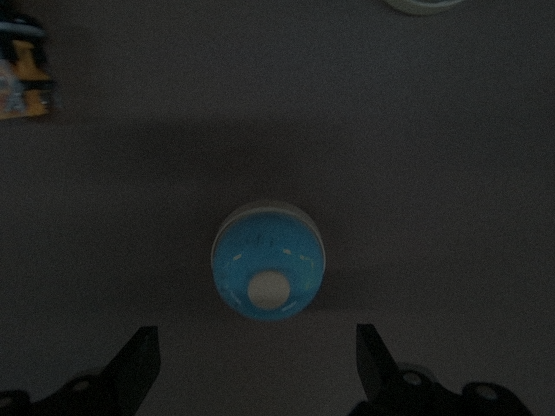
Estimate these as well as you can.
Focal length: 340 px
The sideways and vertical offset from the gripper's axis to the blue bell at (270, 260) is 0.6cm right and 3.6cm up.
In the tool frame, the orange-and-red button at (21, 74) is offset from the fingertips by 10.6cm left, 12.1cm up and 0.2cm forward.
